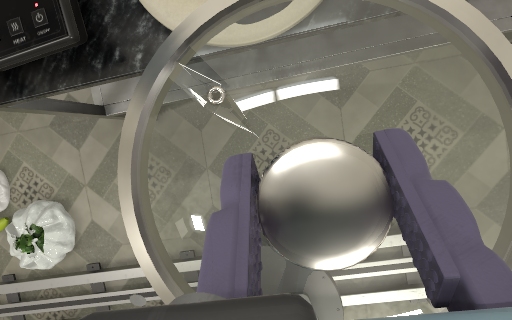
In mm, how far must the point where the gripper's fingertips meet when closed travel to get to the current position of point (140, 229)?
72

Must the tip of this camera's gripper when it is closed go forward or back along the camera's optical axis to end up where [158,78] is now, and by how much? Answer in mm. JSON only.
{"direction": "forward", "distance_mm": 22}

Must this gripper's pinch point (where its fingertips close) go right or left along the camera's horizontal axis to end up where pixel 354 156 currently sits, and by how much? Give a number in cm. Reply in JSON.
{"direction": "right", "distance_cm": 2.9}

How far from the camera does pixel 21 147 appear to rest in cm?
128.3

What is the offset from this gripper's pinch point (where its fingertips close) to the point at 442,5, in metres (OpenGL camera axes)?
(0.074, 0.064, -0.003)

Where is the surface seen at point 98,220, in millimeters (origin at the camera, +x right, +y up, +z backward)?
(-650, -250, -1265)

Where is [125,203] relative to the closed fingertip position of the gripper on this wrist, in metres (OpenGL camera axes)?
(-0.065, -0.019, -0.031)

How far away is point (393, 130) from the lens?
105 millimetres

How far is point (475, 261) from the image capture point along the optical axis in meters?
0.07

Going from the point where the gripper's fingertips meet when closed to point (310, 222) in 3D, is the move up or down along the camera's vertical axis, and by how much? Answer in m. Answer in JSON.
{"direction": "down", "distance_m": 0.017}

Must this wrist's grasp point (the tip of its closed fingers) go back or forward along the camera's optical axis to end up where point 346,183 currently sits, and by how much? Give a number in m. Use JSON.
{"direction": "back", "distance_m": 0.025}

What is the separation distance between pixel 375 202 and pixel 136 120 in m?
0.11

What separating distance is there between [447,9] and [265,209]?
10.8 cm

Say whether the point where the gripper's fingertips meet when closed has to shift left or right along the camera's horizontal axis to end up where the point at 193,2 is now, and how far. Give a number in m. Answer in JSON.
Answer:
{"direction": "left", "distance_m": 0.077}

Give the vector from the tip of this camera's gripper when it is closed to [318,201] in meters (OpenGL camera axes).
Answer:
(0.019, -0.010, 0.023)

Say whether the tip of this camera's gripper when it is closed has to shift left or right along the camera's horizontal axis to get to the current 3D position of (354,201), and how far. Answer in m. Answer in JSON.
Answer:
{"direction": "right", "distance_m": 0.029}

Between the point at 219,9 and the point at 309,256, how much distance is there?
0.356 ft

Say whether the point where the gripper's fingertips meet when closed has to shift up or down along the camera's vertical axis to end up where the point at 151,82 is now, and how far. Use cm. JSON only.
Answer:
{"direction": "up", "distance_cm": 3.8}

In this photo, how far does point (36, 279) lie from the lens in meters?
1.29

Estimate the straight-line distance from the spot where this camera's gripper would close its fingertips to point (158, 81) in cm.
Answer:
6.5
